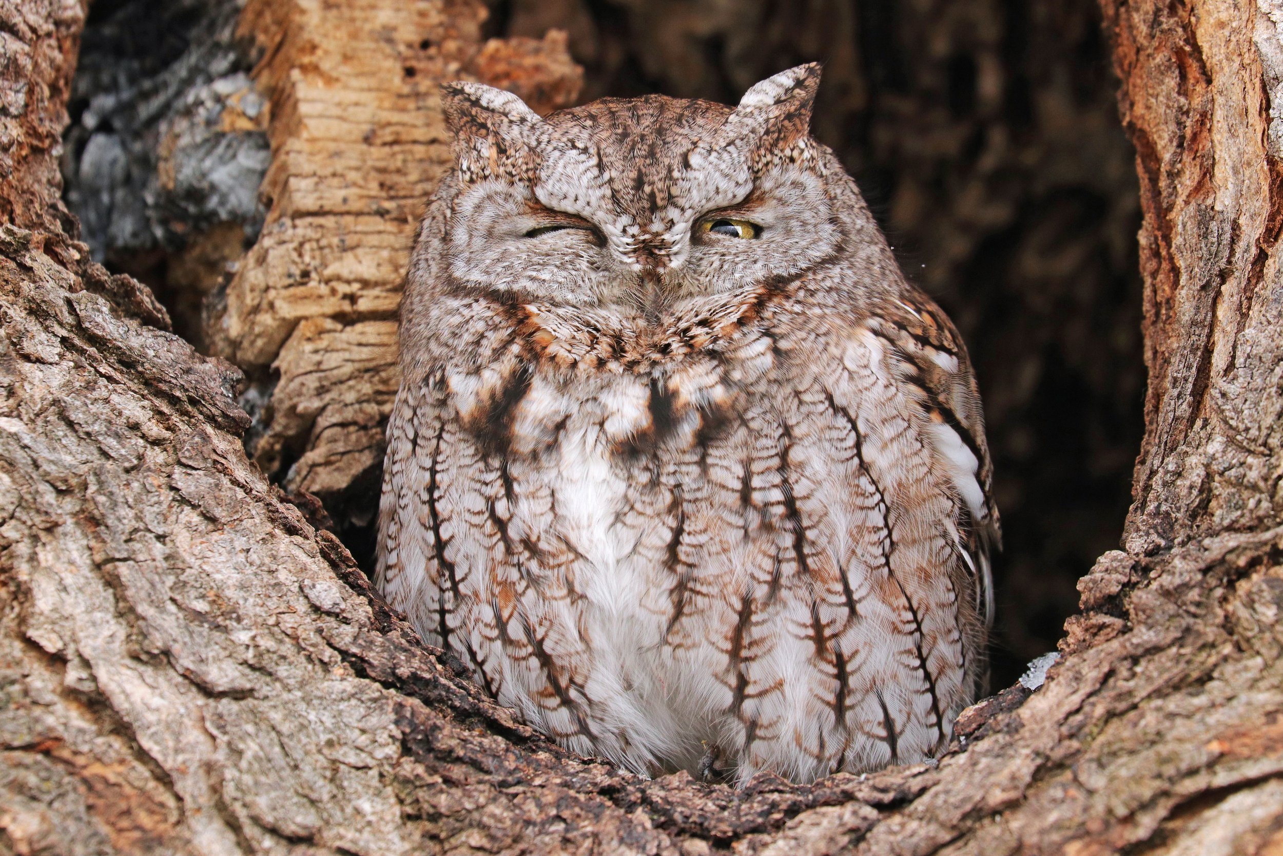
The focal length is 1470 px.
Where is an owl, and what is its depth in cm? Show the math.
Pixel: (684, 444)
Edges: (499, 90), (838, 767)
Size in the image = sqrt((838 - 499)^2 + (767 - 90)^2) = 757 px
Physical size: about 18.0 cm
Distance from the camera = focal length * physical size / size in the image = 1470 * 18.0 / 757 = 35.0 cm
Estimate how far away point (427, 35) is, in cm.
46.0
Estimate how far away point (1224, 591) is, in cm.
27.2
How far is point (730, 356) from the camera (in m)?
0.35
